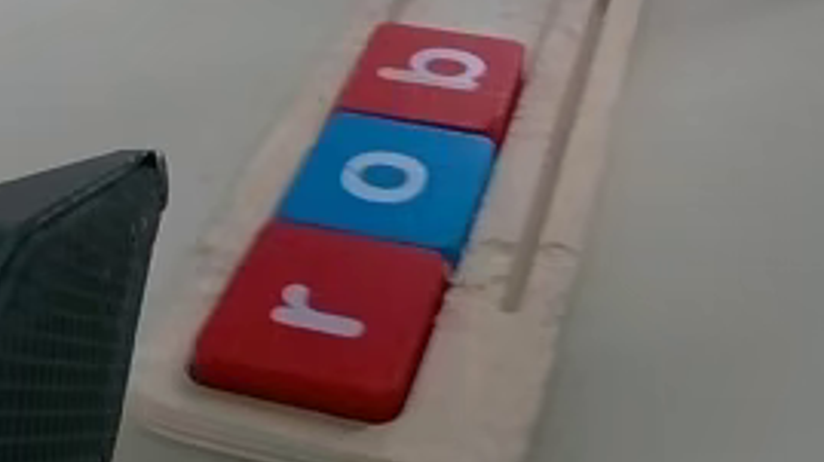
Hey, how wide's the blue block at pixel (378, 178)? (Unit: millimeters) Answer in JSON. -> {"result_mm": 29}
